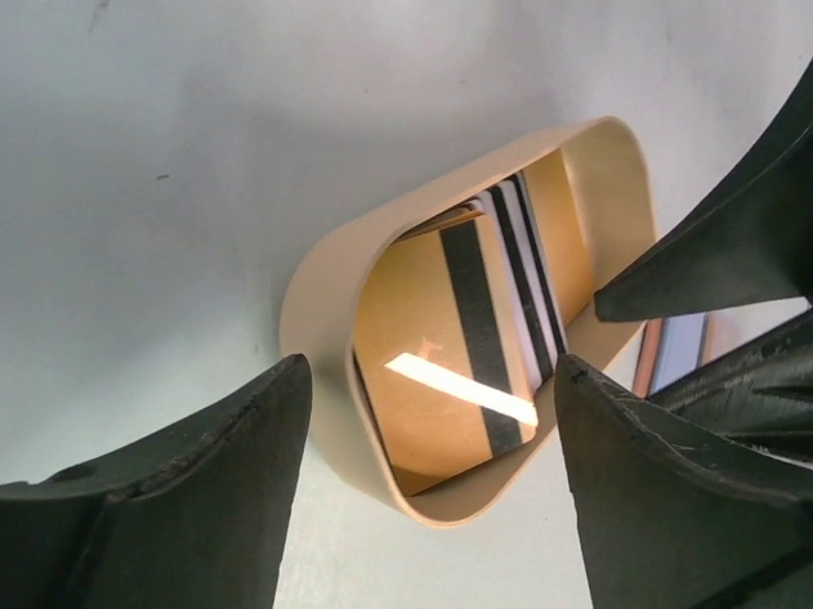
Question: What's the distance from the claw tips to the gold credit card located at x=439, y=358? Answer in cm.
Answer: 3.0

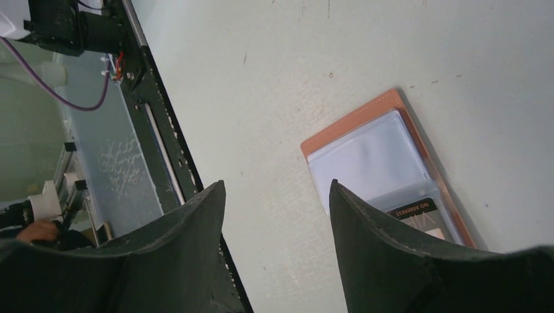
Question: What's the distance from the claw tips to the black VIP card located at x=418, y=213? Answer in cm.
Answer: 12.0

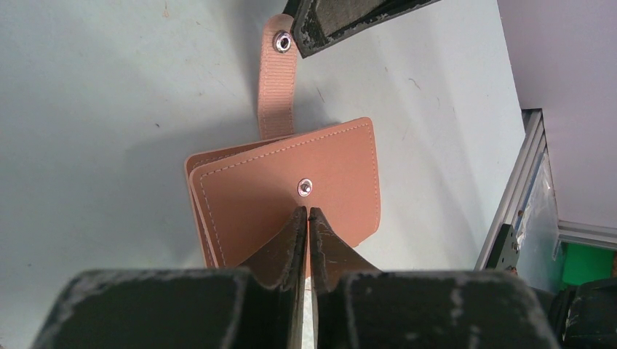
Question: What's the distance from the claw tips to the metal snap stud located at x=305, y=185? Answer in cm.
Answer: 1.3

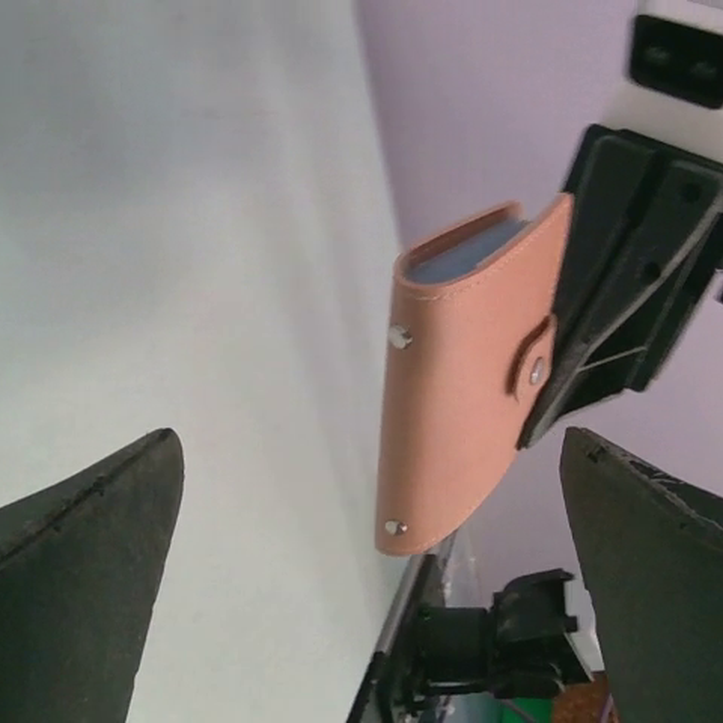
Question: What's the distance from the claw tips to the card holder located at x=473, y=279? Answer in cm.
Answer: 4.9

